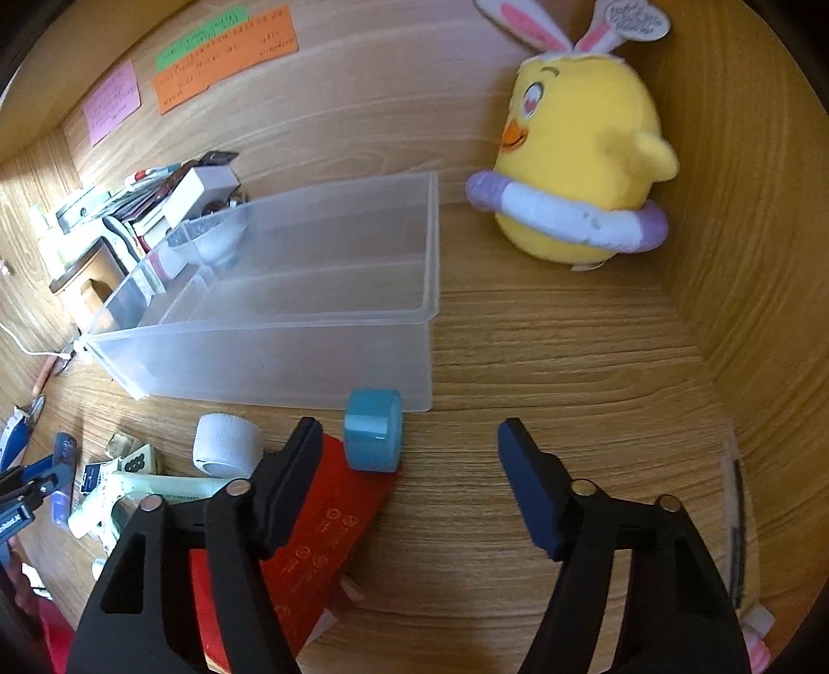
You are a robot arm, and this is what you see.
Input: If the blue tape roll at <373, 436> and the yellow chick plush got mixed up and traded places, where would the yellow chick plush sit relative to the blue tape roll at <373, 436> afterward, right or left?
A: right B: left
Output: B
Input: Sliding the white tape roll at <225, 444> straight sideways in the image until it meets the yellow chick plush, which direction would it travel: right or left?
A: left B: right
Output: B
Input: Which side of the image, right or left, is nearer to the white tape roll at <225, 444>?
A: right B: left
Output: B
